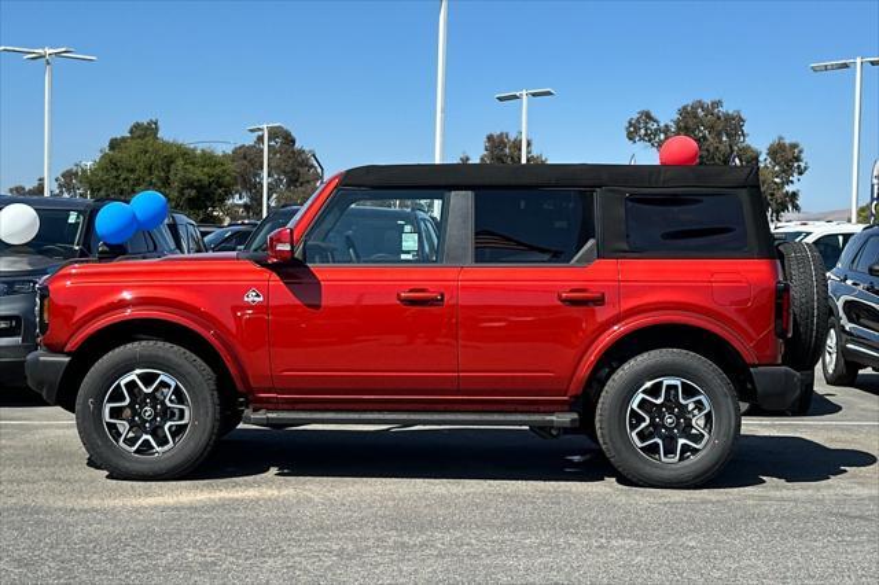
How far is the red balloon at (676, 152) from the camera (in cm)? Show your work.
Opposite edges: (658, 151), (699, 150)
Physical span ≈ 27.3 cm
Apparent span = √((699 - 658)² + (151 - 150)²) = 41 px
Focal length ≈ 960 px
Depth = focal length · physical span / apparent span = 960 · 27.3 / 41 = 639.2 cm
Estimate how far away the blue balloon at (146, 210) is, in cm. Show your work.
Opposite edges: (149, 190), (149, 230)
Physical span ≈ 30.3 cm
Apparent span = 230 - 190 = 40 px
Depth = focal length · physical span / apparent span = 960 · 30.3 / 40 = 727.2 cm
